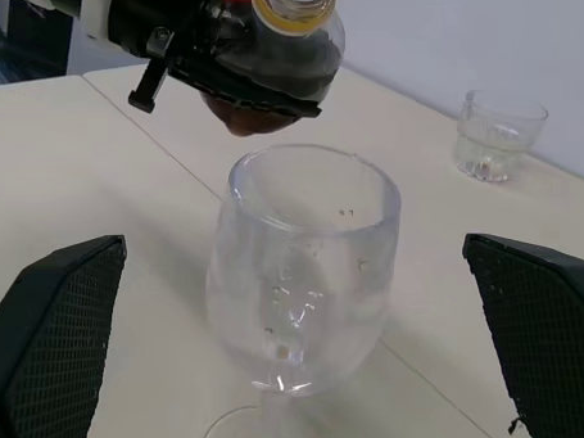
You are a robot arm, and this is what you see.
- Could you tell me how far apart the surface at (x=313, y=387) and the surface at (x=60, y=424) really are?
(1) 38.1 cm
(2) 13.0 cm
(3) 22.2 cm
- (2)
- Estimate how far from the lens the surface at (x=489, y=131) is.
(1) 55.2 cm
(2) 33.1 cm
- (1)
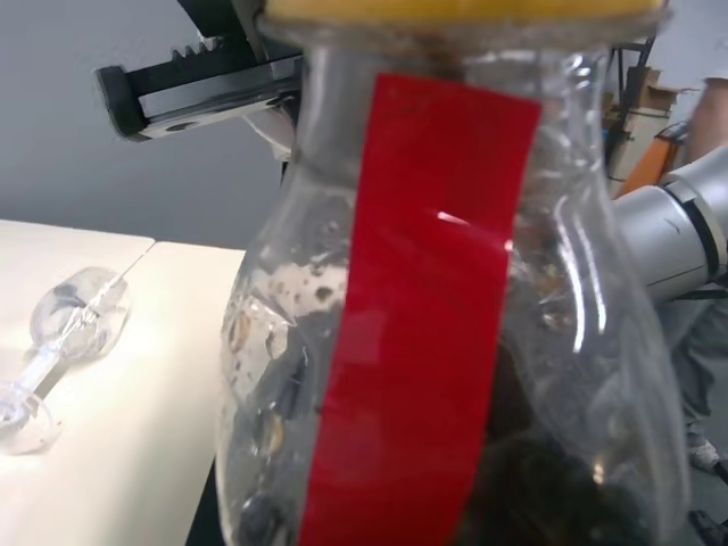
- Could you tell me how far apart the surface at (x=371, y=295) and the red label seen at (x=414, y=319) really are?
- 0.7 cm
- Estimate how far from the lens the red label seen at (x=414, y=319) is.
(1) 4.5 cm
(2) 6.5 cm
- (2)
